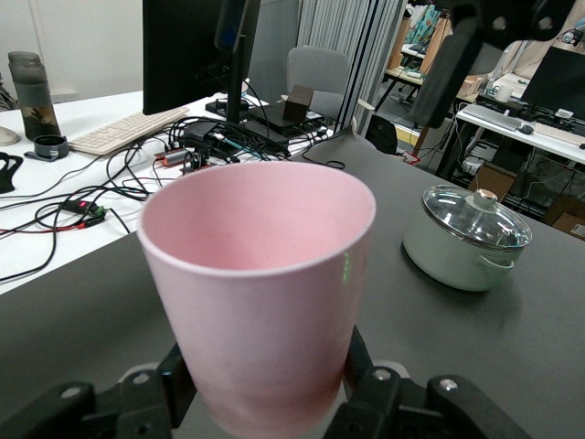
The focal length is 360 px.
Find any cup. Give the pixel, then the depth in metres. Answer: (260, 273), 0.075 m
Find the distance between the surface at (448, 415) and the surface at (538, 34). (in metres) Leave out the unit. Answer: 0.295
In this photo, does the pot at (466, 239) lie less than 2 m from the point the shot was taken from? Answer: Yes
